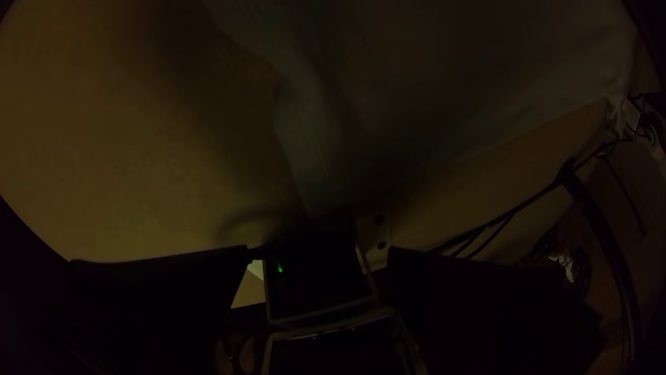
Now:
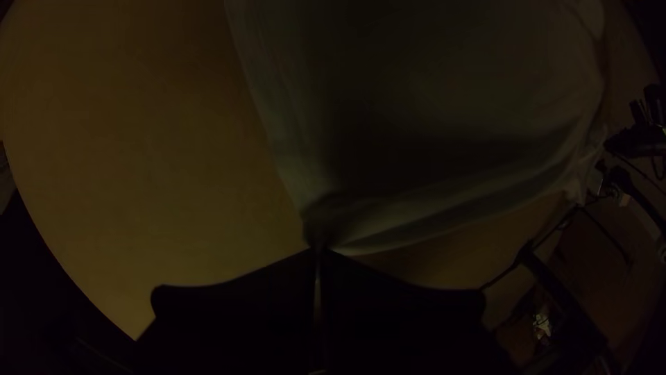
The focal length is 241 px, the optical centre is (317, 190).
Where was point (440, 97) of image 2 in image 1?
out of view
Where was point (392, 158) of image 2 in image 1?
out of view
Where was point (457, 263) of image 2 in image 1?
[501, 155]
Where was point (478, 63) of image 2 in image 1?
out of view
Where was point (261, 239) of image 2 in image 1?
[151, 76]
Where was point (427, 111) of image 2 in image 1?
out of view
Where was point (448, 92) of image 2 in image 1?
out of view
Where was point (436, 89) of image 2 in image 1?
out of view
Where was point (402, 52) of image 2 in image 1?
out of view
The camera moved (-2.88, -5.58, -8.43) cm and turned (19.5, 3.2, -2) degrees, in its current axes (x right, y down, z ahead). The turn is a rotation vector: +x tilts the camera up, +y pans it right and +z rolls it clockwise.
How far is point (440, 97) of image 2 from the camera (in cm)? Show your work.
In image 1: out of view, so can't triangulate
Depth ≈ 12.7 cm
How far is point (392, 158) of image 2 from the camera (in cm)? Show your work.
In image 1: out of view, so can't triangulate
Depth ≈ 14.1 cm
